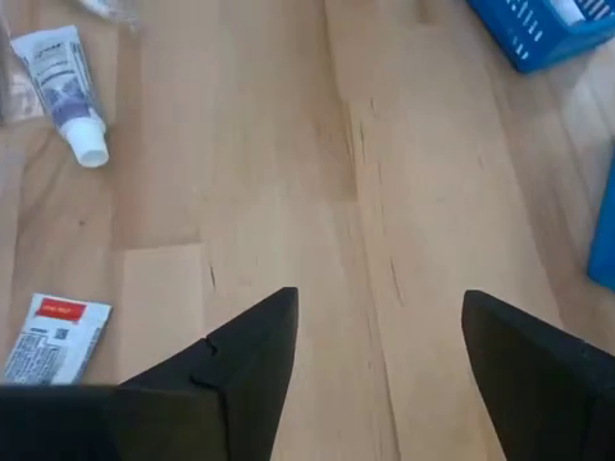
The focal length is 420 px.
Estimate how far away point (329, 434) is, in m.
0.209
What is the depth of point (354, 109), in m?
0.276
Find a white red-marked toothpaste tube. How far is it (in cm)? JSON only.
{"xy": [59, 337], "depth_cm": 19.7}
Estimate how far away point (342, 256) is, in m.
0.241
